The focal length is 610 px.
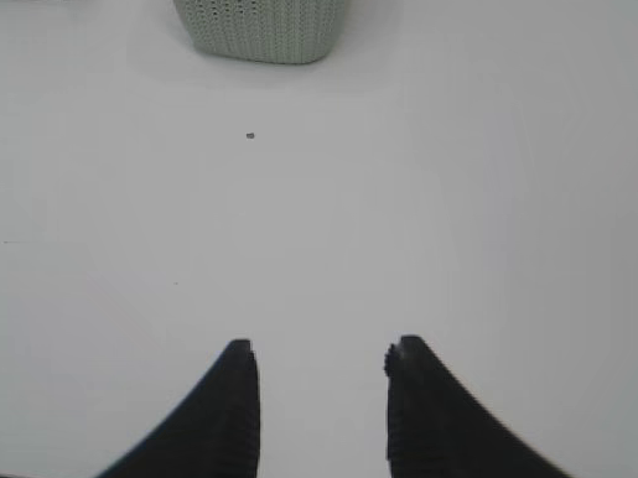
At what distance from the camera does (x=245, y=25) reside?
0.473 meters

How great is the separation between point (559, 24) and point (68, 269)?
0.464m

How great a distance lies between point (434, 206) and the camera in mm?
430

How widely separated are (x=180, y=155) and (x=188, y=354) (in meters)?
0.161

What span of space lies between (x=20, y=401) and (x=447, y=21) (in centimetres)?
45.5

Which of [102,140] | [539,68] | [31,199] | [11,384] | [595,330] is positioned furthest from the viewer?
[539,68]

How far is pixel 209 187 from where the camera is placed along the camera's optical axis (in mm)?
434

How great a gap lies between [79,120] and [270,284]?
0.684 ft

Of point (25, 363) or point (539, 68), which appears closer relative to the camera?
point (25, 363)

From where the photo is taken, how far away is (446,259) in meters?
0.403

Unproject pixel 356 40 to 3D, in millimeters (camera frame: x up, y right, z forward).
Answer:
(176, 33, 535)

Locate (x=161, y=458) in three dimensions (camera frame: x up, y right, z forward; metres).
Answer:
(-0.028, -0.020, 0.078)

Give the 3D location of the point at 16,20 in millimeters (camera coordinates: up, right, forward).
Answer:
(192, -264, 537)

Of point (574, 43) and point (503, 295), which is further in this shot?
point (574, 43)

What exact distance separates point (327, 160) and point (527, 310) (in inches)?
6.93

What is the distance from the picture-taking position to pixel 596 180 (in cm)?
44.5

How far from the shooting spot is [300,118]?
18.79 inches

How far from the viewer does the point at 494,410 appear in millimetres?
345

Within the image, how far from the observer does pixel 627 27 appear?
21.66 inches

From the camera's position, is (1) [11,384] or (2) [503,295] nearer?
(1) [11,384]

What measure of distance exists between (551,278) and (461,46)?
23.9 cm

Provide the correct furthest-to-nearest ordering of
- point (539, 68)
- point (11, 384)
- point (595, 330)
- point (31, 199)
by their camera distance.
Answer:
point (539, 68)
point (31, 199)
point (595, 330)
point (11, 384)

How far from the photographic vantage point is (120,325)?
370 millimetres
